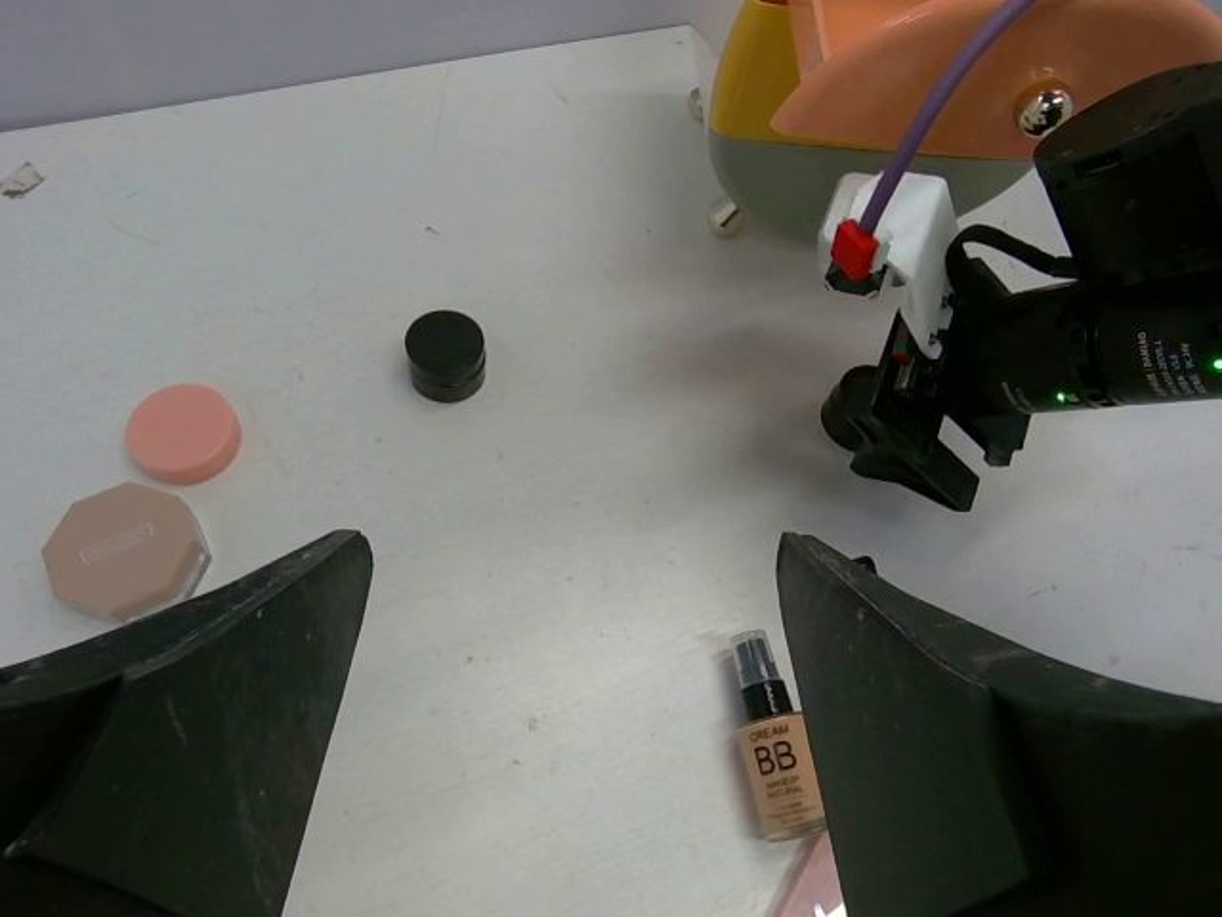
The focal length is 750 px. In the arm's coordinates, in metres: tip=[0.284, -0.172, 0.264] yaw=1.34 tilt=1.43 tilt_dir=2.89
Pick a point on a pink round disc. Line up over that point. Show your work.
Pink round disc: pixel (184, 432)
Spot straight below the gripper: (514, 761)
Gap right in the picture ~ -0.188 m
Gap up in the picture ~ 0.158 m
Picture right, in the arm's axes = (cos(yaw), sin(yaw)) = (cos(1.34), sin(1.34)) = (0.229, 0.973)
Picture up, in the arm's axes = (-sin(yaw), cos(yaw)) = (-0.973, 0.229)
Move = gap right * picture right + gap up * picture up = -0.188 * (0.229, 0.973) + 0.158 * (-0.973, 0.229) = (-0.197, -0.147) m
Target = tip + move = (0.284, -0.172) + (-0.197, -0.147) = (0.087, -0.319) m
Distance to move = sqrt((-0.197)**2 + (-0.147)**2) = 0.246 m
Lined up to begin with (within 0.02 m)? 0.246 >= 0.02, so no
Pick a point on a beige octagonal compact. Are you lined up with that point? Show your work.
Beige octagonal compact: pixel (123, 549)
Spot straight below the gripper: (514, 761)
Gap right in the picture ~ -0.194 m
Gap up in the picture ~ 0.085 m
Picture right, in the arm's axes = (cos(yaw), sin(yaw)) = (cos(1.34), sin(1.34)) = (0.229, 0.973)
Picture up, in the arm's axes = (-sin(yaw), cos(yaw)) = (-0.973, 0.229)
Move = gap right * picture right + gap up * picture up = -0.194 * (0.229, 0.973) + 0.085 * (-0.973, 0.229) = (-0.127, -0.169) m
Target = tip + move = (0.284, -0.172) + (-0.127, -0.169) = (0.157, -0.341) m
Distance to move = sqrt((-0.127)**2 + (-0.169)**2) = 0.211 m
Lined up (within 0.02 m)? 0.211 >= 0.02, so no
